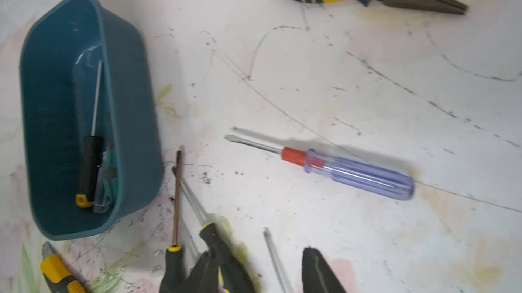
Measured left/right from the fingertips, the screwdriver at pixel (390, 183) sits 9.8 centimeters to the right.
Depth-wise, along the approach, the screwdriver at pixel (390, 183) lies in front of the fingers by 8.5 centimeters.
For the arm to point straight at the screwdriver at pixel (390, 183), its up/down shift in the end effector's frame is 3.3 centimeters down.
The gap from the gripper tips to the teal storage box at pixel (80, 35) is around 37.4 centimeters.
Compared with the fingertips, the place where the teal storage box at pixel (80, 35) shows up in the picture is higher.
